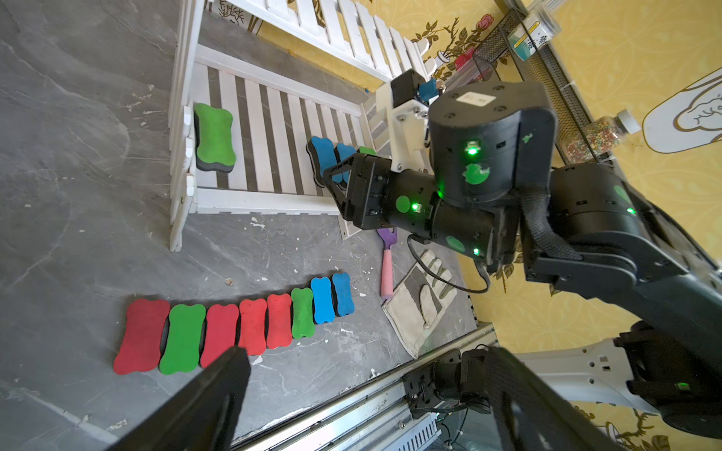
Checking the surface at 211,332 against the surface at 510,404, the one with less depth is the surface at 510,404.
The straight-line distance between the surface at 510,404 and the surface at 627,348 is 36 centimetres.
Relative to the camera, the surface at 341,181 sits at a depth of 31 centimetres.
The image puts the surface at 491,110 at a depth of 14 centimetres.
The image puts the surface at 593,20 at a depth of 61 centimetres.
